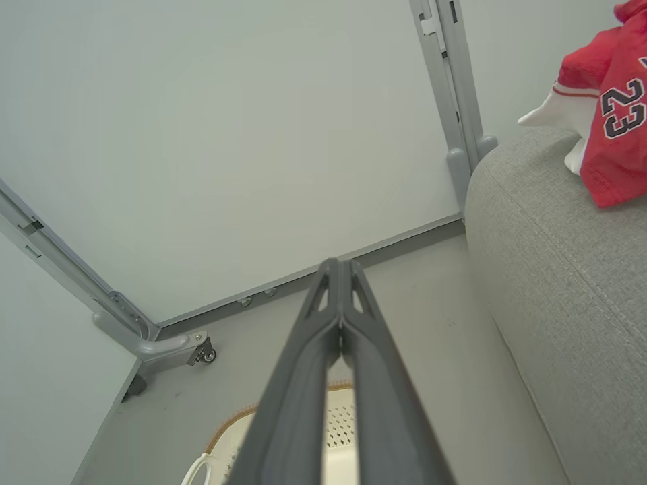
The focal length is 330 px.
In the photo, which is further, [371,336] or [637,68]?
[637,68]

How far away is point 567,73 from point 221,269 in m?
0.815

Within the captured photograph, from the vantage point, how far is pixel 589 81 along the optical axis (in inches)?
10.09

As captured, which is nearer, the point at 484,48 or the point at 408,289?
the point at 484,48

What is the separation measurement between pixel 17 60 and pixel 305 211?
637 millimetres

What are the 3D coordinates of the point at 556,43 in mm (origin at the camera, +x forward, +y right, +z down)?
(587, 434, -371)

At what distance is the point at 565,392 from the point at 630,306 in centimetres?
9.1

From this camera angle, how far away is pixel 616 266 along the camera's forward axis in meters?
0.230

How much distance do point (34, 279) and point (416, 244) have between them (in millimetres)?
904

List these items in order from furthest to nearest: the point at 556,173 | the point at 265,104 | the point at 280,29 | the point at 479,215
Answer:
the point at 265,104 → the point at 280,29 → the point at 479,215 → the point at 556,173

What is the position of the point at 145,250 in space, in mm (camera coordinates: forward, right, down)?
(853, -458, 21)

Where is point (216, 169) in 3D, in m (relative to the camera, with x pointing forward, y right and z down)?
(0.733, -0.236, -0.162)

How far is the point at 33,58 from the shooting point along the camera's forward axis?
23.82 inches

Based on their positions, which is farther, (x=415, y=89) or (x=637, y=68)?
(x=415, y=89)

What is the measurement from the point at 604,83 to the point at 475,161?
49.6cm

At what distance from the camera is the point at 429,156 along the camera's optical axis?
713mm

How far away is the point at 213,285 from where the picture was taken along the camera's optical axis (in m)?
0.918

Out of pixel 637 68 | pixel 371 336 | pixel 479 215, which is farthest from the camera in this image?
pixel 479 215

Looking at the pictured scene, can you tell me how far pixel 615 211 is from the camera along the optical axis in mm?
254

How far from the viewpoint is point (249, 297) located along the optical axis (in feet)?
3.352

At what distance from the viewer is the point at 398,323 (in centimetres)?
69.9

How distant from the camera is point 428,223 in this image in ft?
2.634

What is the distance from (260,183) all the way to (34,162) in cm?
50.7
